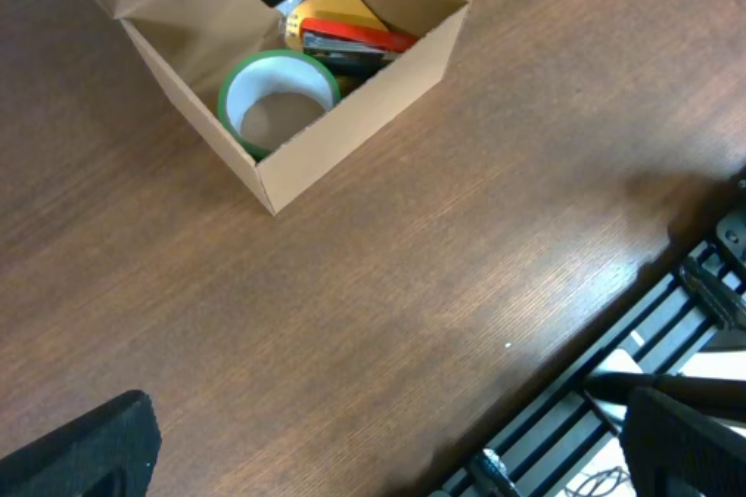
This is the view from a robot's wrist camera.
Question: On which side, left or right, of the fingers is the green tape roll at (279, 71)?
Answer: left

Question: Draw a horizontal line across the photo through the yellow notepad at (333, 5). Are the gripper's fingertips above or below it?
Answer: below

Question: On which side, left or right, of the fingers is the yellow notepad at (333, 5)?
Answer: left

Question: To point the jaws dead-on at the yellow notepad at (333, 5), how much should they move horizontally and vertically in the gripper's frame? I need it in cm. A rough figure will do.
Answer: left: 5, up: 8

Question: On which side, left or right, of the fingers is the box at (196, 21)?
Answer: left

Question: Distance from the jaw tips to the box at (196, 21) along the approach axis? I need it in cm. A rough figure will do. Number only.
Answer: 31

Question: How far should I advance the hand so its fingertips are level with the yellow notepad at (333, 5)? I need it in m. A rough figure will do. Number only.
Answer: 0.39

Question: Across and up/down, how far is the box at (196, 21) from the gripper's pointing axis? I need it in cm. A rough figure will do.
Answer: left: 14, up: 7

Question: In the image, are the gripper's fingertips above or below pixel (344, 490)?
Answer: above

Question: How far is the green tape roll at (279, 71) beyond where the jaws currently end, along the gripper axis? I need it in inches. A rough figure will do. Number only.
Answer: 13

